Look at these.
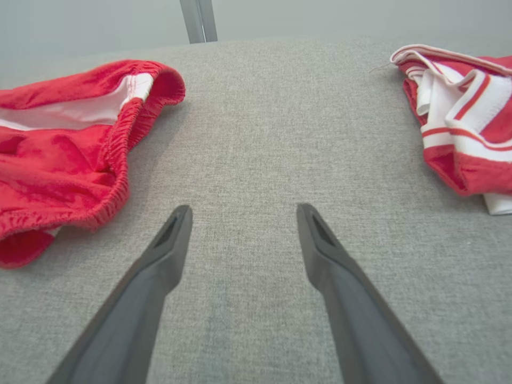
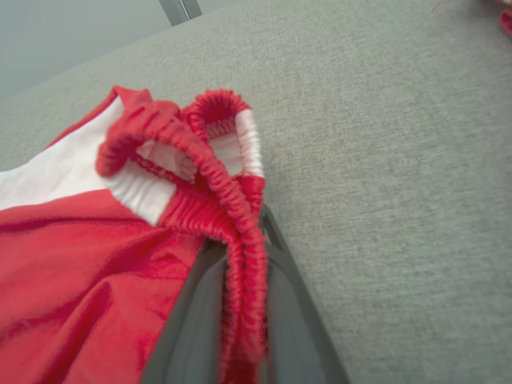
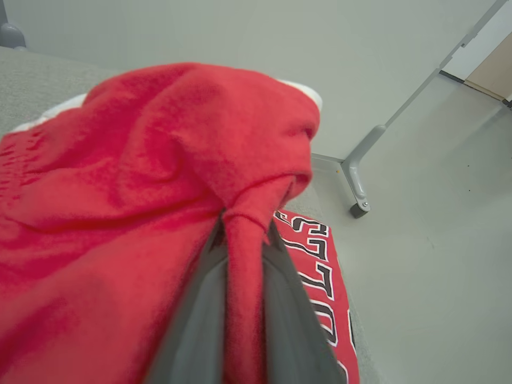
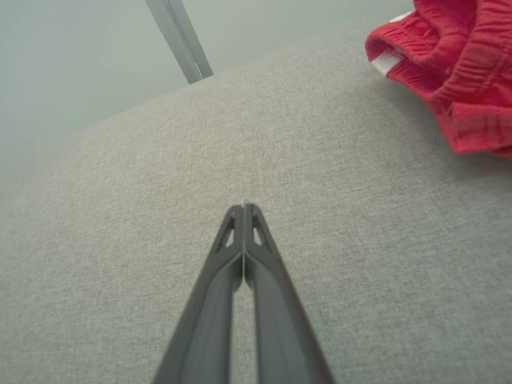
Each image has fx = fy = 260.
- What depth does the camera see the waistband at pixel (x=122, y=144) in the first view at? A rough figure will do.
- Looks like 15 cm.
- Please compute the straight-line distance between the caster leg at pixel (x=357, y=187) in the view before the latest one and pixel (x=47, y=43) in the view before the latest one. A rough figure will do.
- About 96 cm, straight-line.
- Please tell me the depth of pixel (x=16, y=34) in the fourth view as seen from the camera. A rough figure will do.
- Around 57 cm.
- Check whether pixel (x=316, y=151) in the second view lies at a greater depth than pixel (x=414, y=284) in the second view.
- yep
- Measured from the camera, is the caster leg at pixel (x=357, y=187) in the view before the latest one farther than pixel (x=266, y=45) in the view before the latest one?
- yep
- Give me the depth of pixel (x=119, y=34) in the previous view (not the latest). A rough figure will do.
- Roughly 52 cm from the viewpoint.
